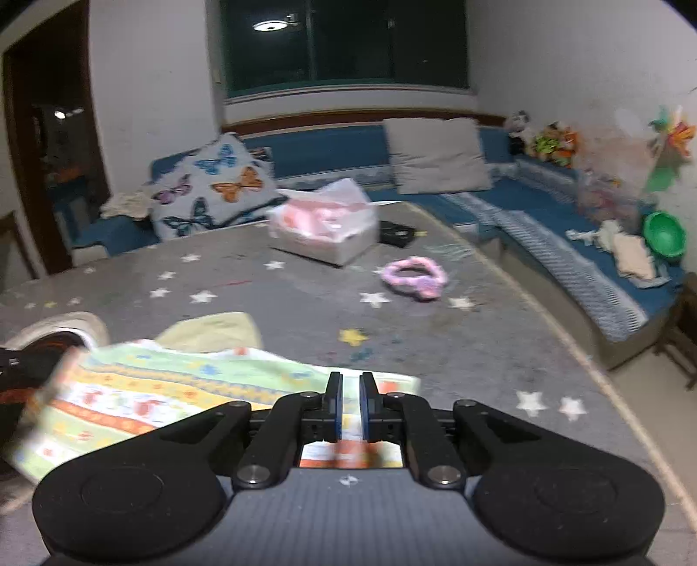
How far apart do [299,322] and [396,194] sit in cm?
155.3

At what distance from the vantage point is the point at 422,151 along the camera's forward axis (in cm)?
165.8

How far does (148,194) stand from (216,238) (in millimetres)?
1262

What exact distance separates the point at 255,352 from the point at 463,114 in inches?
105.13

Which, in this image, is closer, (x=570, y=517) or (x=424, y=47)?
(x=570, y=517)

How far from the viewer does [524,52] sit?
1.510m

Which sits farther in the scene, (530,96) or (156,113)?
(530,96)

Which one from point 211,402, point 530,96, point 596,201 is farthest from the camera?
point 530,96

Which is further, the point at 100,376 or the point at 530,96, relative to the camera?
the point at 530,96

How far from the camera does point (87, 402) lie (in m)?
0.195

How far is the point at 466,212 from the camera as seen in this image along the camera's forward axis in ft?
4.750

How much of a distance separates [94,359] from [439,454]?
31.3 cm

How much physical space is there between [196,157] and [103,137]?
2.627 feet

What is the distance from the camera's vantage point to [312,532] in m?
0.042

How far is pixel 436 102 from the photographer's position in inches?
88.04

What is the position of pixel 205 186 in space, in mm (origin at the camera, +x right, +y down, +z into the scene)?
(-666, -542, 1360)

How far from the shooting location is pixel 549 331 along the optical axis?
0.885ft

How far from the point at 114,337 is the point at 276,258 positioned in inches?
9.00

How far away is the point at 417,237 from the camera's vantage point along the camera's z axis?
0.445 m

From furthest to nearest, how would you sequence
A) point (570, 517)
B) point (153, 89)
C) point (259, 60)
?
1. point (259, 60)
2. point (153, 89)
3. point (570, 517)

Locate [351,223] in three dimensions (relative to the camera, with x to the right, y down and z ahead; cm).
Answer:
(0.4, -9.2, 37.9)

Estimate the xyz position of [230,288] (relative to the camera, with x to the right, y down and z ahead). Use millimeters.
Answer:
(-138, -16, 365)

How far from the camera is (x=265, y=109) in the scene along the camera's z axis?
6.621 ft
